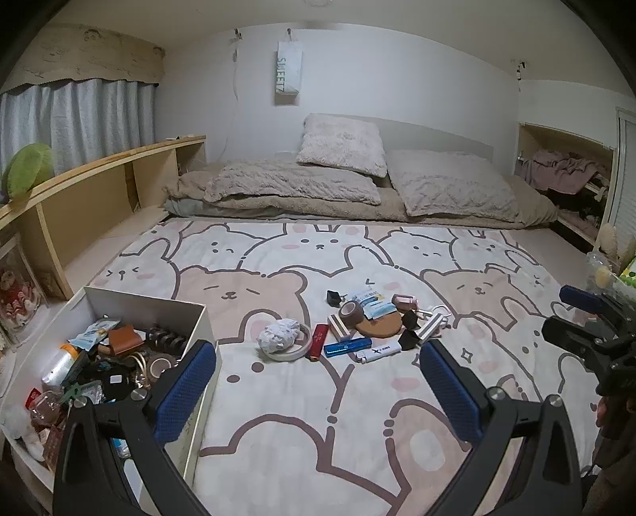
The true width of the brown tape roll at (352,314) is 4.4cm.
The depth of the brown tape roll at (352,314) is 42.5cm.
